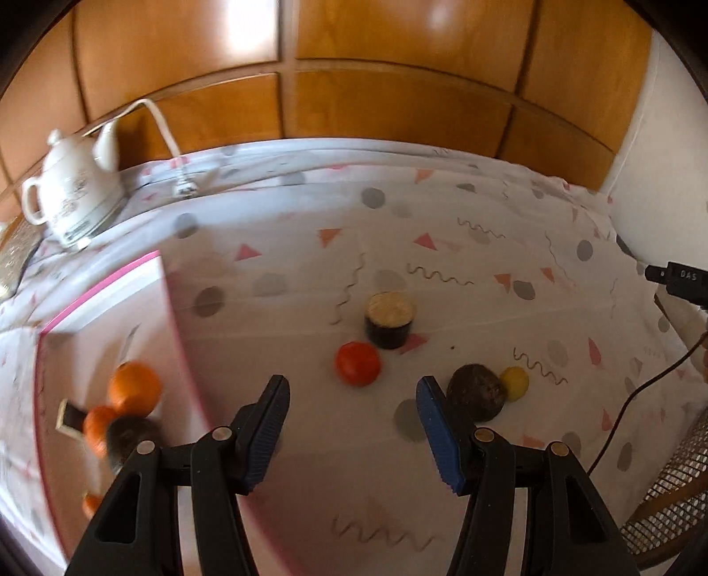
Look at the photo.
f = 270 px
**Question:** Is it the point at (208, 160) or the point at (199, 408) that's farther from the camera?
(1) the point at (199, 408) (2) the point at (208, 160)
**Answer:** (2) the point at (208, 160)

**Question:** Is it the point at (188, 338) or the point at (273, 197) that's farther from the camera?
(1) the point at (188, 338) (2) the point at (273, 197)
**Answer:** (2) the point at (273, 197)

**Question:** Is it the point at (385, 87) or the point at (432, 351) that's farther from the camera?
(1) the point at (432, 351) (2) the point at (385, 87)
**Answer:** (2) the point at (385, 87)

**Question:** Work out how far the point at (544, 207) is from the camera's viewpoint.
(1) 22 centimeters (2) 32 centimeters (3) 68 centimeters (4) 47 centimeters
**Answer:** (2) 32 centimeters

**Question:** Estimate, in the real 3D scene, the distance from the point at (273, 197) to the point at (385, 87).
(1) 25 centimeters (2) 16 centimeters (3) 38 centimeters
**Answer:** (1) 25 centimeters

